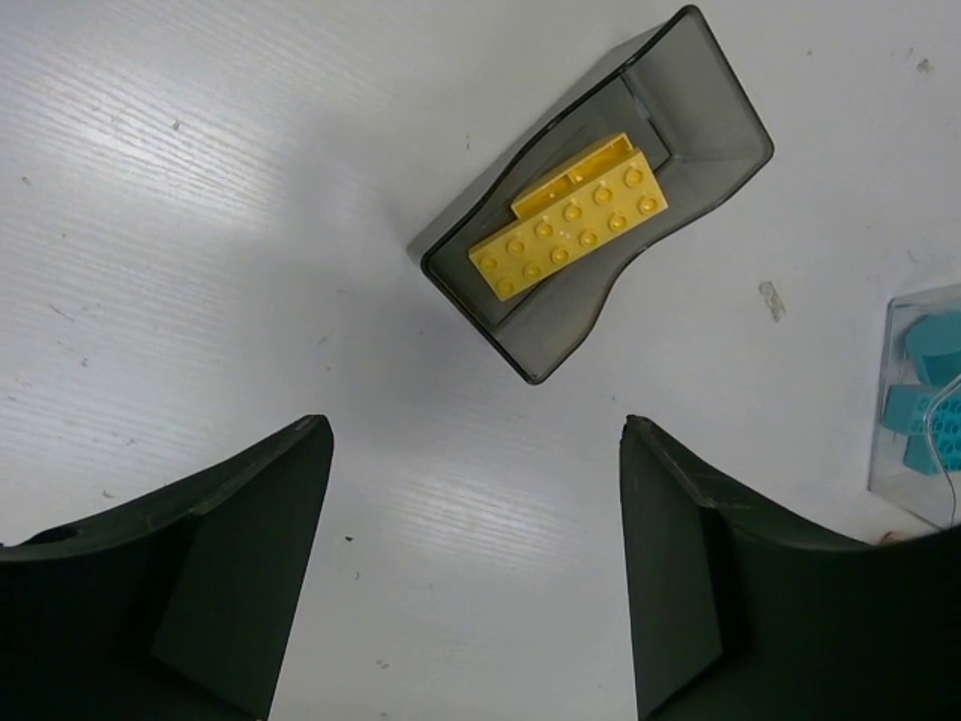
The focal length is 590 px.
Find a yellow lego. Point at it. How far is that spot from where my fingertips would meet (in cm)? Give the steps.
Where the fingertips would meet: at (456, 432), depth ≈ 14.9 cm
Yellow lego: at (602, 194), depth ≈ 27.9 cm
Ahead = object depth - fingertip depth = 27.9 - 14.9 = 13.0 cm
Right of the fingertips ≈ 6.4 cm
Down from the fingertips ≈ -9.8 cm
Total distance = √(ahead² + right² + down²) = √(13.0² + 6.4² + (-9.8)²) = 17.5 cm
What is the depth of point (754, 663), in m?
0.066
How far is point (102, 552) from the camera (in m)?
0.067
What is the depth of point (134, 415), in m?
0.284
